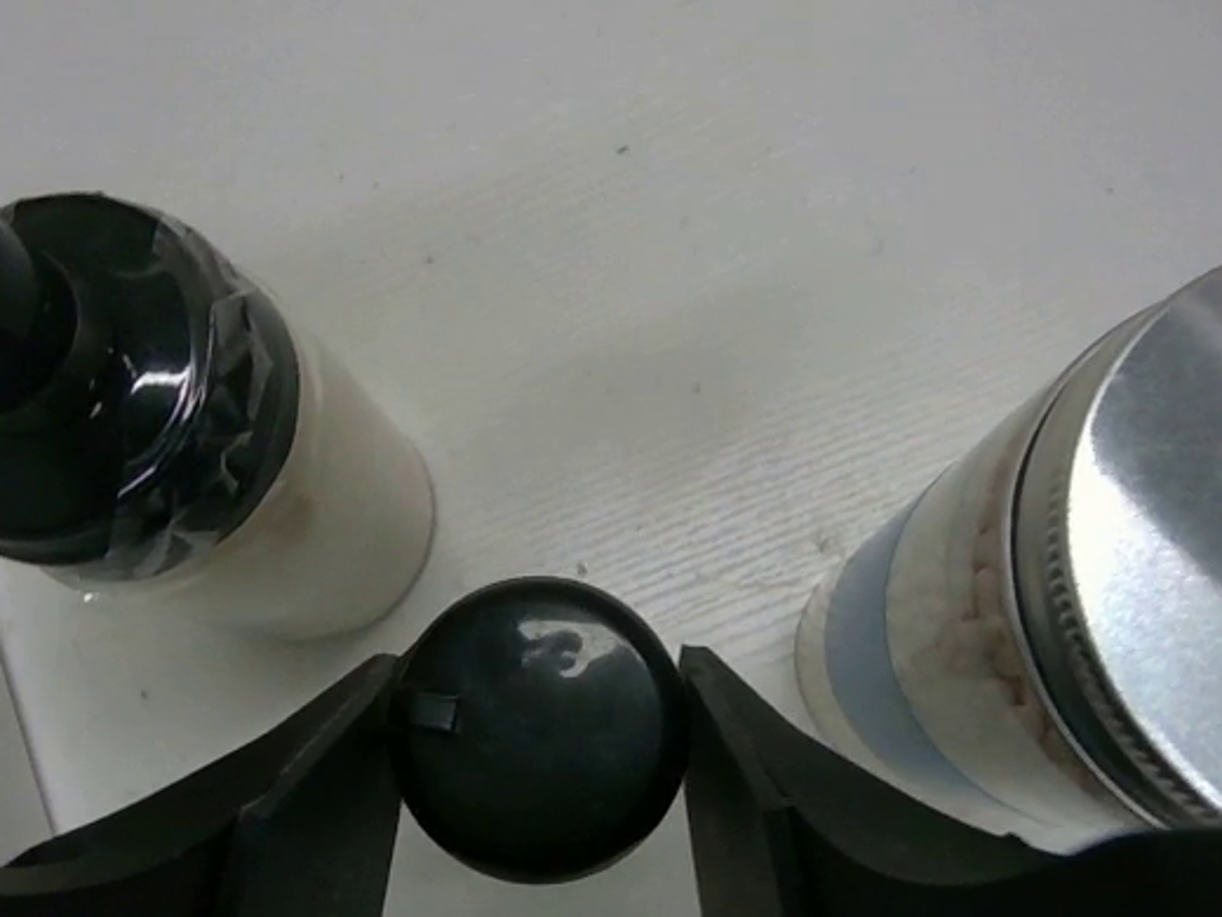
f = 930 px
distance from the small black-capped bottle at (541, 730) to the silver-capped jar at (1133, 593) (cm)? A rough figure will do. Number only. 7
